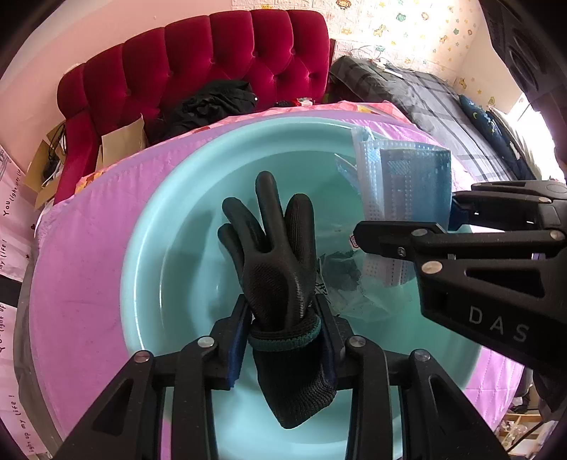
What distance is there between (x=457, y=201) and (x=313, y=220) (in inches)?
3.49

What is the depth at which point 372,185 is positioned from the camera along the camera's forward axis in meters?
0.105

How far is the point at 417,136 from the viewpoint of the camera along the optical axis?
301 millimetres

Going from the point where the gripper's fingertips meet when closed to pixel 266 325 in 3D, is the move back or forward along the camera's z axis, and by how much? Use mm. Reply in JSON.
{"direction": "back", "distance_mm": 36}

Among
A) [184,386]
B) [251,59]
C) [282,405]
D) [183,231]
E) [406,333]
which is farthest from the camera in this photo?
[251,59]

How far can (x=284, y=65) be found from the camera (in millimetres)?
712

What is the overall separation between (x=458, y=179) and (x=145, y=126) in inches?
38.63

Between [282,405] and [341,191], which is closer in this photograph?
[282,405]

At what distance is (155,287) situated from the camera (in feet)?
0.398

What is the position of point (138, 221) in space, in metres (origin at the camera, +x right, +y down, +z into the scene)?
(-0.091, -0.015, 0.119)

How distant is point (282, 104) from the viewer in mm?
835

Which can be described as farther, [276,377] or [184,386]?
[276,377]

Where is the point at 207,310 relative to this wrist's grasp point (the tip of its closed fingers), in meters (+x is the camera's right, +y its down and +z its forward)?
(-0.059, 0.019, 0.035)

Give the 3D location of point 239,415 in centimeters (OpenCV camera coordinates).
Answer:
(-2.6, 11.0, 10.7)

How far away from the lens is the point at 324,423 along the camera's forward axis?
0.117 meters

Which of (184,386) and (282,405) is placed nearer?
(184,386)

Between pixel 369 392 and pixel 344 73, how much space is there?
131.5 cm

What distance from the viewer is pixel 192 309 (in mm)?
151

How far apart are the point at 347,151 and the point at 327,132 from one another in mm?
25

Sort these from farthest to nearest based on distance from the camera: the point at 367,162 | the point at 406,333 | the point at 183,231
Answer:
the point at 406,333 → the point at 183,231 → the point at 367,162

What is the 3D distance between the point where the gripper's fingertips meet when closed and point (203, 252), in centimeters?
7.8

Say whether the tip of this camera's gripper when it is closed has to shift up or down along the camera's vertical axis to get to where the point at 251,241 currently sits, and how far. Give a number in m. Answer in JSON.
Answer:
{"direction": "up", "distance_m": 0.037}

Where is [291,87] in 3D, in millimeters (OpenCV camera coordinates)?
(52, -720, 810)

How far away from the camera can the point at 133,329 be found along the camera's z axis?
9.5cm

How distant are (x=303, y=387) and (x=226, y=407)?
0.229ft

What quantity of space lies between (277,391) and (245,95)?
85.8 cm

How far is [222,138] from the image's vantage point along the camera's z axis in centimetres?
14.9
